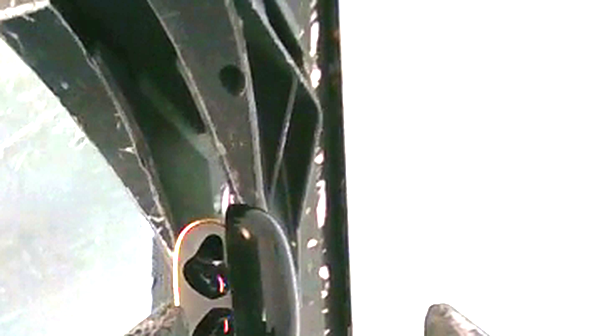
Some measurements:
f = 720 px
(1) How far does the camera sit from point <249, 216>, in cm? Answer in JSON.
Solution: {"answer_cm": 21.8}
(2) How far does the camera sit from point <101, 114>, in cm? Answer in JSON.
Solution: {"answer_cm": 22.3}
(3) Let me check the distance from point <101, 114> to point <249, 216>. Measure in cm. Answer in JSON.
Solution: {"answer_cm": 5.5}
